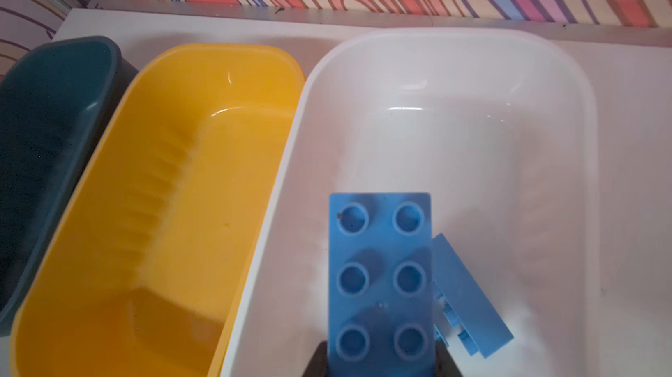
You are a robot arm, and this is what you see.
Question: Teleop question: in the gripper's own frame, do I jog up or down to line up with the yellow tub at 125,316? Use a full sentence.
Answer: In the end effector's frame, the vertical direction toward the yellow tub at 125,316 is down.

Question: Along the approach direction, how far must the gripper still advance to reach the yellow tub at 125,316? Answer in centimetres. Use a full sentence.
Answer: The forward offset of the yellow tub at 125,316 from the gripper's fingertips along the approach axis is 10.6 cm.

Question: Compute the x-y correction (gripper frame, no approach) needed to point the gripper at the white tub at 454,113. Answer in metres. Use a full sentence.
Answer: To line the gripper up with the white tub at 454,113 in its own frame, it should move 0.065 m right and 0.047 m up.

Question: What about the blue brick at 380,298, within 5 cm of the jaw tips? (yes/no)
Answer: yes

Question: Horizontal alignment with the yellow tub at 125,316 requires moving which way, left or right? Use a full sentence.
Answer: The yellow tub at 125,316 lies to the gripper's left.

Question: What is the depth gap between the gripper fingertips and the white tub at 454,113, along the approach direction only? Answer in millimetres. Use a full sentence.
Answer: Ignoring sideways offset, the white tub at 454,113 is ahead of the fingertips along the approach axis by 159 mm.

